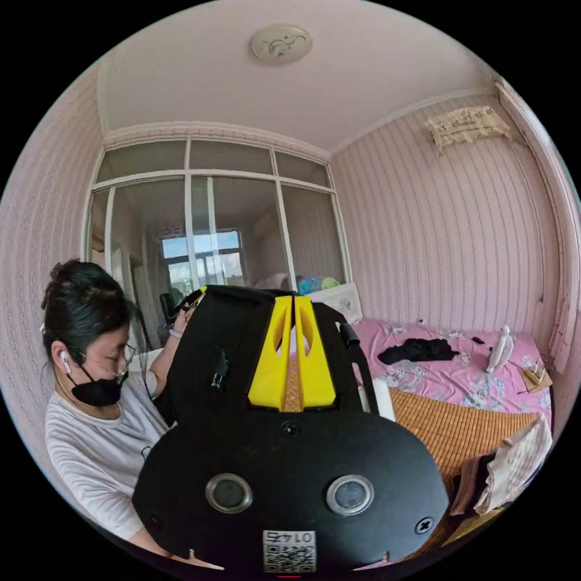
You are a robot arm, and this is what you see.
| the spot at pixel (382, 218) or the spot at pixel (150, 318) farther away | The spot at pixel (382, 218) |
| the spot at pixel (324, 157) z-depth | 2.08 m |
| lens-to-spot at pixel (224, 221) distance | 1.52 m |
